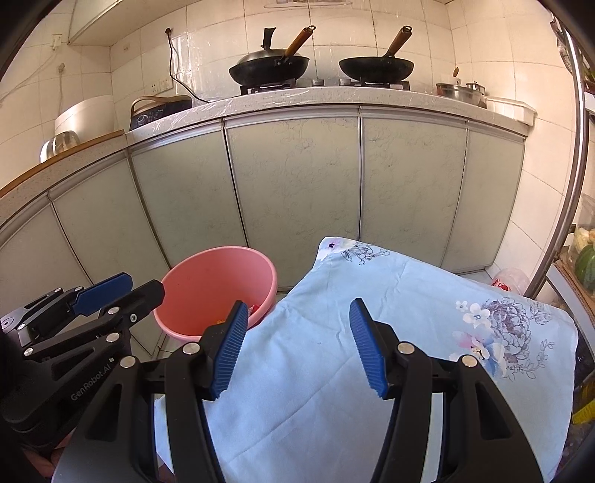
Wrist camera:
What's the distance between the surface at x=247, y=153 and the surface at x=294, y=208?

roughly 9.0 inches

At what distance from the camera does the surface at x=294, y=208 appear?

roughly 28.8 inches

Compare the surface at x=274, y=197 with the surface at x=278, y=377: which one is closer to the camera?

the surface at x=278, y=377

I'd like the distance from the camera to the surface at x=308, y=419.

roughly 7.4 inches

